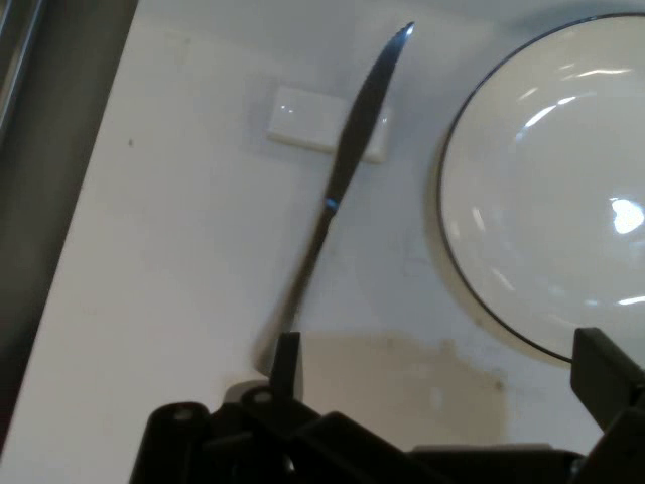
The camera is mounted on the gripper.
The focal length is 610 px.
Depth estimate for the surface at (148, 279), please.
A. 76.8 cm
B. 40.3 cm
B.
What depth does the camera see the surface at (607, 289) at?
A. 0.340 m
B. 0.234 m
A.
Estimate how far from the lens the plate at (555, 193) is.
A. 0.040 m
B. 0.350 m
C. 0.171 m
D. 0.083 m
B.
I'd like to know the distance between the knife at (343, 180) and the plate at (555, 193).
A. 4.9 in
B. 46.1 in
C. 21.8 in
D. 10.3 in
A.
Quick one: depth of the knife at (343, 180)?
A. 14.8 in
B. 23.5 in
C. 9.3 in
A.
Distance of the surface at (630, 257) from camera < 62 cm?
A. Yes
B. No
A.
